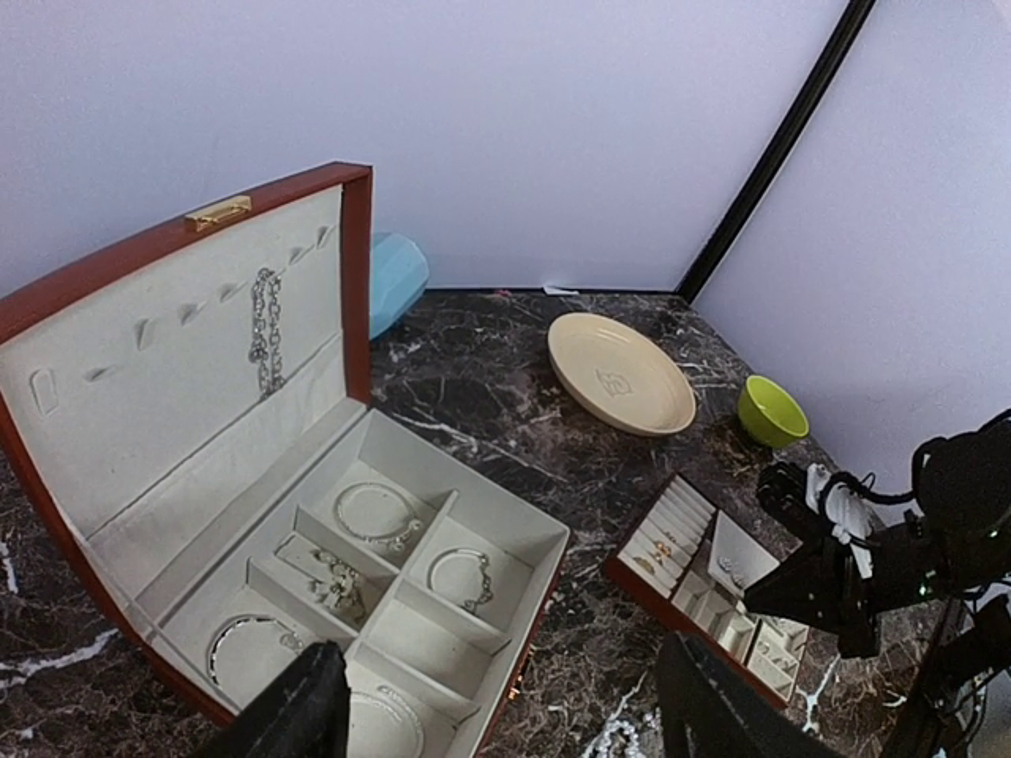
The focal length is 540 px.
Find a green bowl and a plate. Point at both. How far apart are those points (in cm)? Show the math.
Green bowl: at (760, 395), depth ≈ 70.4 cm
Plate: at (608, 367), depth ≈ 65.3 cm
Offset across the image ≈ 24.0 cm
Depth offset = 70.4 - 65.3 = 5.1 cm
Straight-line distance = √(offset across the image² + depth offset²) = √(24.0² + 5.1²) = 24.5 cm
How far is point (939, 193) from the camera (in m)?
0.60
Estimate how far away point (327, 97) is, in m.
0.43
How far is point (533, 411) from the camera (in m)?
0.55
